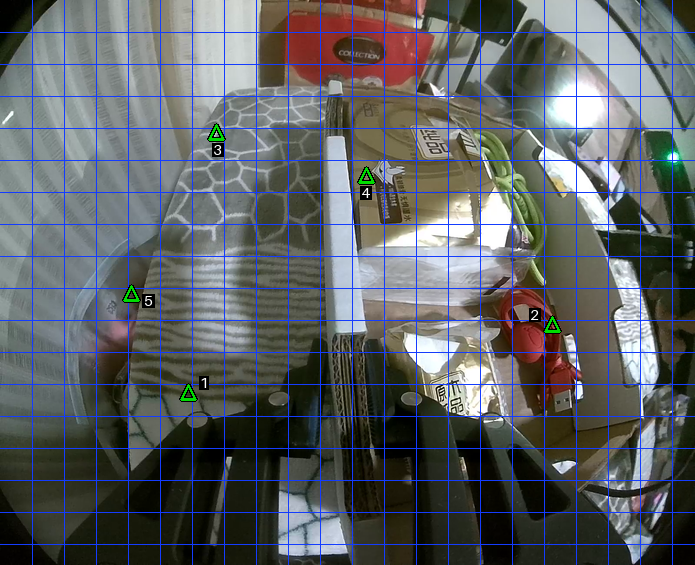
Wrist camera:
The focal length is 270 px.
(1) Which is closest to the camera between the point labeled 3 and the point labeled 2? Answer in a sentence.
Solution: Measured from the camera, the closer of the point labeled 3 and the point labeled 2 is the point labeled 2.
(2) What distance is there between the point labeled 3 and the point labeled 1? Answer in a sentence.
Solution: Measured point to point, the point labeled 3 and the point labeled 1 are 21.4 centimeters apart.
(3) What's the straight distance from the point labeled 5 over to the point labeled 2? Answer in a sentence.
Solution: The point labeled 2 lies at a distance from the point labeled 5 of about 56.8 centimeters.
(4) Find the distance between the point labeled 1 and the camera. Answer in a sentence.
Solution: From the look of it, the point labeled 1 is 11.0 centimeters from the camera.
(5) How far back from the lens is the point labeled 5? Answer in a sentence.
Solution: The distance from the camera to the point labeled 5 is 37.0 centimeters.
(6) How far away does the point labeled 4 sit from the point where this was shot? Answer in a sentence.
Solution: The point labeled 4 is at a depth of 11.1 centimeters.
